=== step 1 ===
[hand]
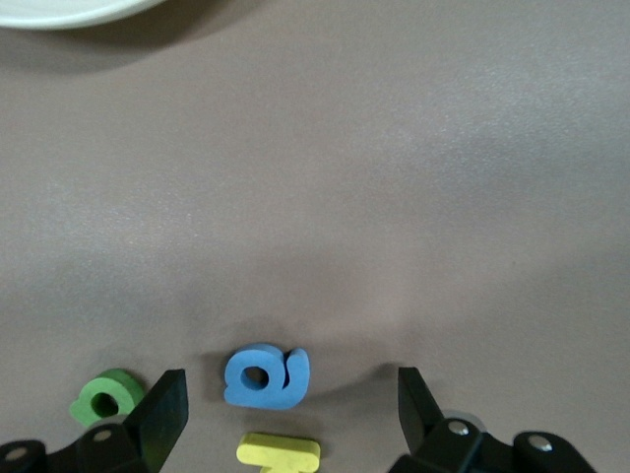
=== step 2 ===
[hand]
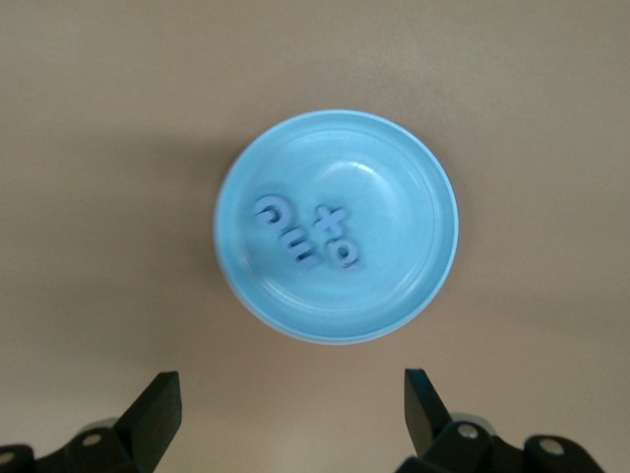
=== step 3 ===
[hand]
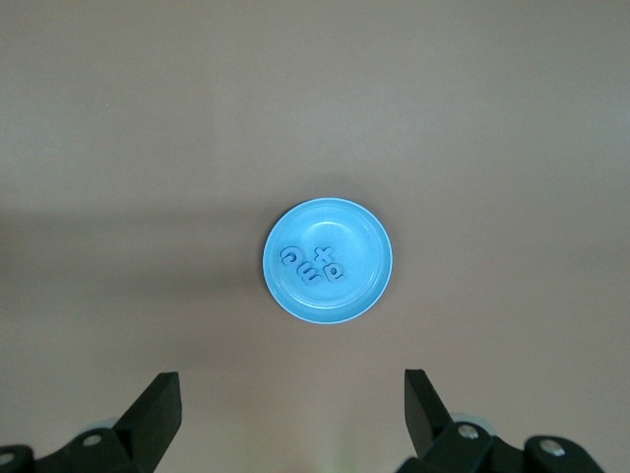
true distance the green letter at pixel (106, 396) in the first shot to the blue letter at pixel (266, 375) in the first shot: 7.0 cm
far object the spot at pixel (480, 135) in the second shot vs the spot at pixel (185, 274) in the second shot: the spot at pixel (185, 274) in the second shot
